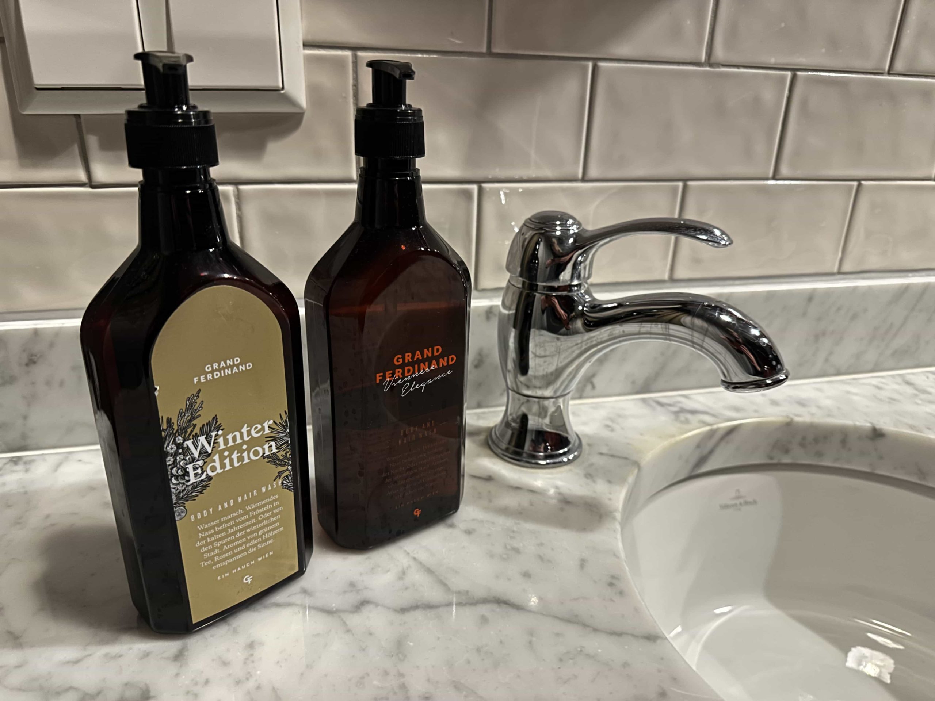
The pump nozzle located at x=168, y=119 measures 29 millimetres across.
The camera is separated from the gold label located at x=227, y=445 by 352 millimetres.
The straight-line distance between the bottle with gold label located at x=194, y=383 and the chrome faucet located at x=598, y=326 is 206 millimetres.
